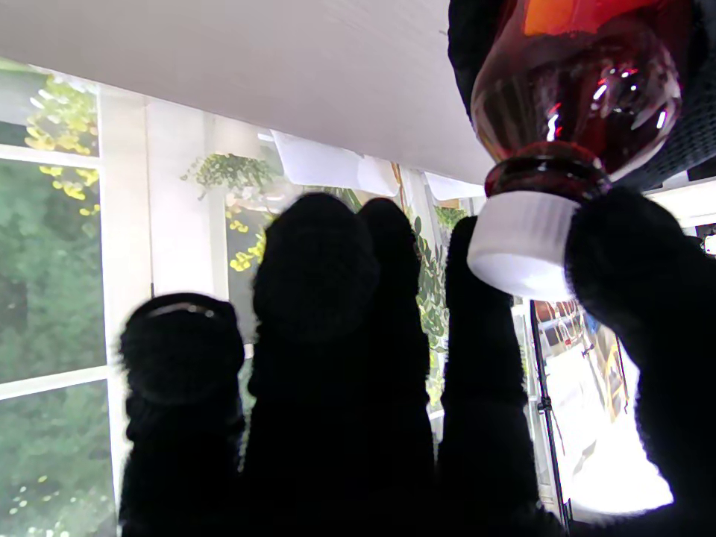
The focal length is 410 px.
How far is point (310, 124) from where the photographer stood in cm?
55.1

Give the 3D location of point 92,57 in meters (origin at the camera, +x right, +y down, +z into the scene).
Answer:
(-0.241, -0.191, 0.363)

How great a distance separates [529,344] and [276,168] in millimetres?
917

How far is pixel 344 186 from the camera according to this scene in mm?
675

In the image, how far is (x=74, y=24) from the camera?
320 mm

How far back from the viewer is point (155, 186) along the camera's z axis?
444 millimetres

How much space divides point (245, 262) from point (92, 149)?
20.5 centimetres

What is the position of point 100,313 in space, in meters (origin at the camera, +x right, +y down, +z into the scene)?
(-0.255, 0.045, 0.400)

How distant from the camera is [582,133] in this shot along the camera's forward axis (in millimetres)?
97

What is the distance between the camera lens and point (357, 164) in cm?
70.4

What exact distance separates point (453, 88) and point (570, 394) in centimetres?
195.8

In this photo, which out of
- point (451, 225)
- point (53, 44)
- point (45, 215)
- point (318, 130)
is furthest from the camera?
point (451, 225)

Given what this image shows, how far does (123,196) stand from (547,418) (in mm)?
1219

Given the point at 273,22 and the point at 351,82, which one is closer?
the point at 273,22

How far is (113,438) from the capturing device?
0.40 metres

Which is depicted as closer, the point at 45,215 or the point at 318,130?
the point at 45,215

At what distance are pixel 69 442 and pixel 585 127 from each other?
1.529ft

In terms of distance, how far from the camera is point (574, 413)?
203.4 centimetres

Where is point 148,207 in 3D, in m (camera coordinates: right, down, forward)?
(-0.228, -0.066, 0.438)

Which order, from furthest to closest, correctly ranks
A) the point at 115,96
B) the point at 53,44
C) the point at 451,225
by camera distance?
the point at 451,225, the point at 115,96, the point at 53,44

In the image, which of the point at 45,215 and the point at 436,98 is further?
the point at 436,98

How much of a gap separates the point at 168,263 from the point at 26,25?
23.8 centimetres

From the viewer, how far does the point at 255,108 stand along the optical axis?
0.49 metres
